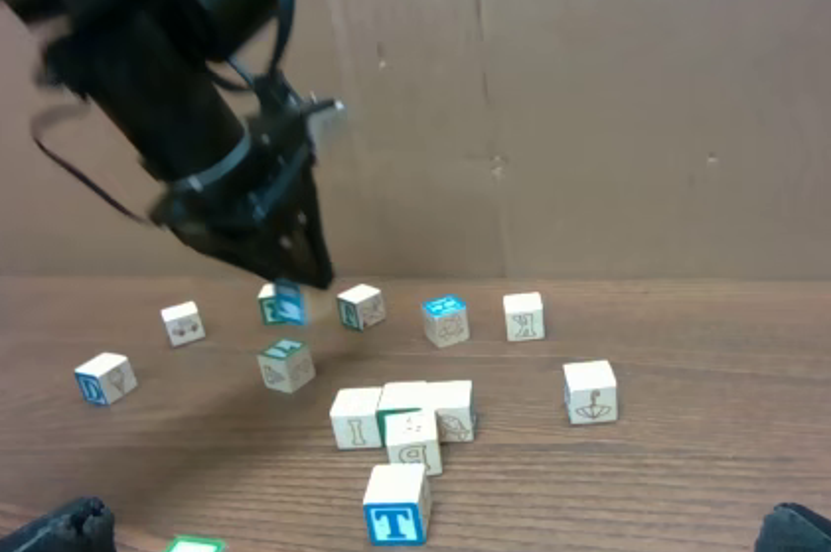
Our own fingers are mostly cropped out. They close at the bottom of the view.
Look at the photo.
In the approach direction, what's the distance between the fingertips and the white-and-blue cube @ x=447, y=328 in centimetres?
About 40.2cm, forward only.
What lateral offset separates the white-and-blue cube @ x=447, y=328 from the gripper's fingertips in centimetres?
It comes to 0.7cm left.
